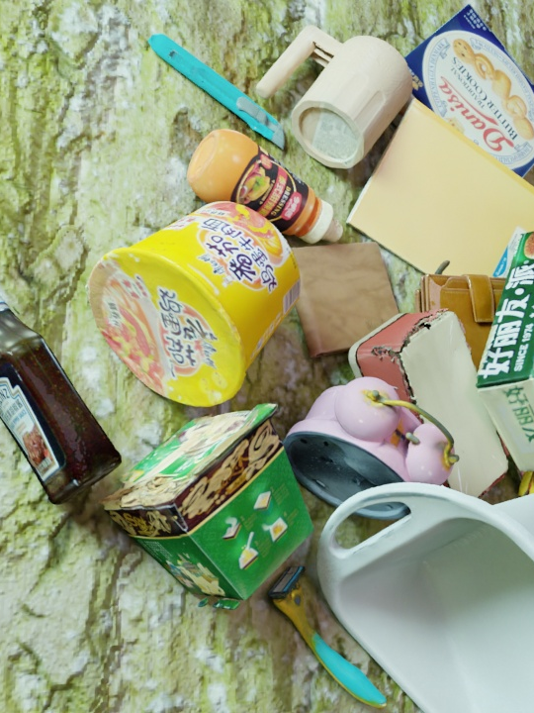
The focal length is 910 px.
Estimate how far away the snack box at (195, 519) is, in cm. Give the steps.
Edges: (276, 405), (138, 544)
Physical span across the line of sight ≈ 14.4 cm
Apparent span = √((276 − 138)² + (544 − 405)²) = 196 px
Distance = focal length × physical span / apparent span = 910 × 14.4 / 196 = 66.9 cm
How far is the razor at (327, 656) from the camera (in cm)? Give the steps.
Edges: (288, 568), (376, 707)
Physical span across the line of sight ≈ 13.2 cm
Apparent span = √((376 − 288)² + (707 − 568)²) = 165 px
Distance = focal length × physical span / apparent span = 910 × 13.2 / 165 = 72.8 cm
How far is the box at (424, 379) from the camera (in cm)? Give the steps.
Edges: (382, 324), (507, 470)
Physical span across the line of sight ≈ 16.8 cm
Apparent span = √((507 − 382)² + (470 − 324)²) = 192 px
Distance = focal length × physical span / apparent span = 910 × 16.8 / 192 = 79.6 cm
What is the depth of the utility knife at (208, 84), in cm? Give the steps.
Edges: (151, 36), (285, 140)
Physical span across the line of sight ≈ 15.6 cm
Apparent span = √((285 − 151)² + (140 − 36)²) = 170 px
Distance = focal length × physical span / apparent span = 910 × 15.6 / 170 = 83.5 cm
